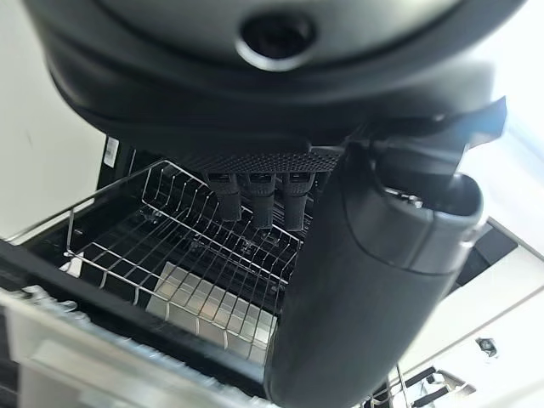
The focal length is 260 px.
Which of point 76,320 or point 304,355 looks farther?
point 76,320

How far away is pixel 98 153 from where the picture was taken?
40.9cm

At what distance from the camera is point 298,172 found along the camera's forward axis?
10.7 centimetres

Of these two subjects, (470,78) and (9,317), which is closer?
(470,78)

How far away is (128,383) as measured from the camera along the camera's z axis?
18.9 centimetres

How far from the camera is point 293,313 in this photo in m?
0.081

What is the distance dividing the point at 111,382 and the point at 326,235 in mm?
221

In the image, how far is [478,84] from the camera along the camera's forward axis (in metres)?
0.048

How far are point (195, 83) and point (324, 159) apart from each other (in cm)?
4.7

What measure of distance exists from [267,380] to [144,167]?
42.6 cm

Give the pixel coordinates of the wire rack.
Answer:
(188,272)

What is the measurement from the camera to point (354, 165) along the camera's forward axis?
6.0 centimetres

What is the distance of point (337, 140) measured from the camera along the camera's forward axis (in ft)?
0.208

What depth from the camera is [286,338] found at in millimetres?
85

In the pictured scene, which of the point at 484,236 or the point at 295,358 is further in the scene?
the point at 484,236

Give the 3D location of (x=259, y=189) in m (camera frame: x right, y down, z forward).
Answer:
(-0.014, -0.014, 0.146)

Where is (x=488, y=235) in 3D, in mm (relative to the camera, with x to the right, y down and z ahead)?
(297, 30, 377)
